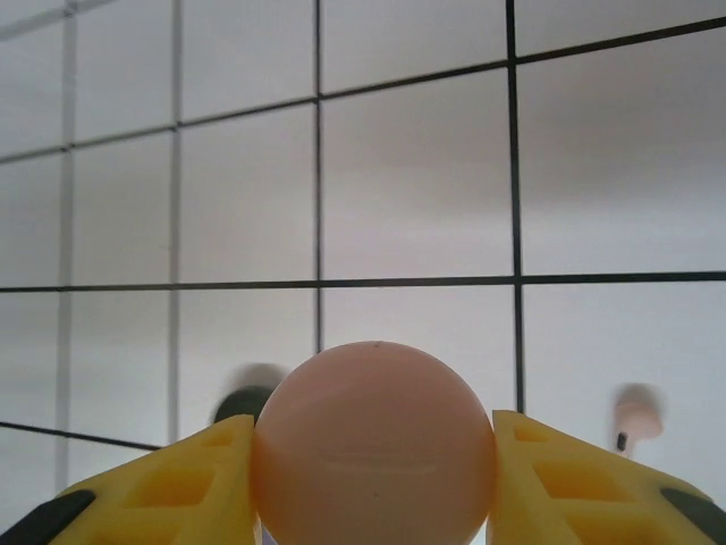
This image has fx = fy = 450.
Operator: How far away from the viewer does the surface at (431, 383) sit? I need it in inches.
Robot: 3.2 in
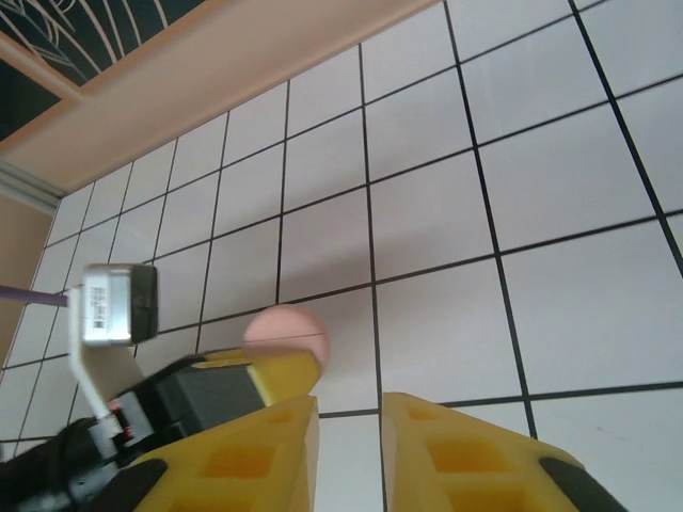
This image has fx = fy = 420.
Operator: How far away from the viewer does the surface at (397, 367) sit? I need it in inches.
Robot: 12.2 in
